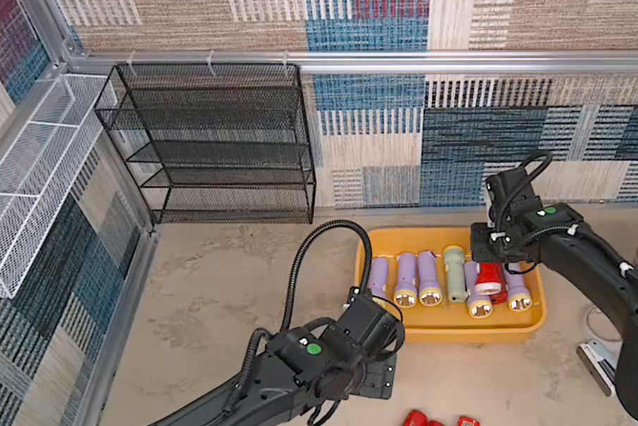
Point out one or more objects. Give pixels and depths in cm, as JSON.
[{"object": "black wire shelf rack", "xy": [206, 142], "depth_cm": 111.6}]
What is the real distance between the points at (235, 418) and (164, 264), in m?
0.739
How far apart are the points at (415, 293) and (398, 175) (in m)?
0.301
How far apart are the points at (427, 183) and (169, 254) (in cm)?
59.3
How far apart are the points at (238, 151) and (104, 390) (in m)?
0.534
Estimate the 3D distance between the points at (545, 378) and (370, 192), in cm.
55.9
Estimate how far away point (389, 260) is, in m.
1.114
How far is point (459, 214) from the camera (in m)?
1.244
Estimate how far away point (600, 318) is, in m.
1.033
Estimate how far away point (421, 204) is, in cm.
125.6
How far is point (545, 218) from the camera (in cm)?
71.4
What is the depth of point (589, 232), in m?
0.681
